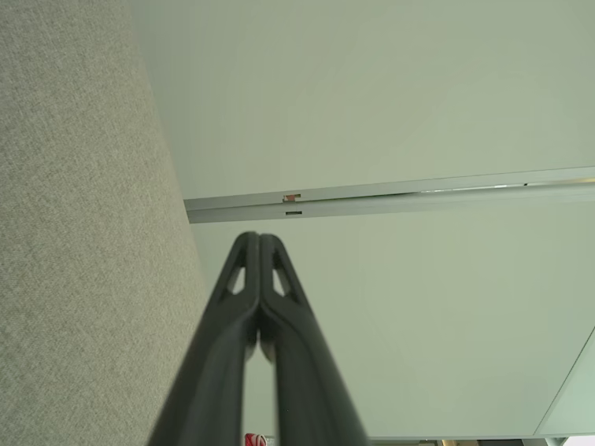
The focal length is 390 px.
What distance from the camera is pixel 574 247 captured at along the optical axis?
853mm

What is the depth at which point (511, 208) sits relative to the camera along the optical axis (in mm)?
795

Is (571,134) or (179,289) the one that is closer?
(179,289)

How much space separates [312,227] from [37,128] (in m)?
0.634

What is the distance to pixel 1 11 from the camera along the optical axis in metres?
0.161

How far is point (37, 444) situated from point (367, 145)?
0.638m

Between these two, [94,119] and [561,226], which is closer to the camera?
[94,119]

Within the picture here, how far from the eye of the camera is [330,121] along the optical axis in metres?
0.680

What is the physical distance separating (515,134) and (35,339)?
76.3 centimetres

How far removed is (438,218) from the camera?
2.620 feet

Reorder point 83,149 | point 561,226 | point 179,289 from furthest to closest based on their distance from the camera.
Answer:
point 561,226 > point 179,289 > point 83,149

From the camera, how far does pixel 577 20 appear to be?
0.625 m

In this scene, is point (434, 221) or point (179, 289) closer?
point (179, 289)

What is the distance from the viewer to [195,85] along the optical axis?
2.064 feet

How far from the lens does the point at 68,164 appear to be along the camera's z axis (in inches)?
8.03

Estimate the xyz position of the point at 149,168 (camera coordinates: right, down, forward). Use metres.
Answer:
(-0.126, -0.046, 0.323)

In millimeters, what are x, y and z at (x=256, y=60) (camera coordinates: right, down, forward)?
(-64, -254, 614)

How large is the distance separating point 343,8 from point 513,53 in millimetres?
277

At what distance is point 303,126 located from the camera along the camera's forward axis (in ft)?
2.238

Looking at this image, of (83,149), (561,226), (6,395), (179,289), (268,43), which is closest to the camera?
(6,395)

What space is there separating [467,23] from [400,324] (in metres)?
0.636

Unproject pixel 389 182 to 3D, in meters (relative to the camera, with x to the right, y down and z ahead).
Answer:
(0.163, -0.072, 0.733)

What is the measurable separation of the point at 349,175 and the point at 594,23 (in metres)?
0.424
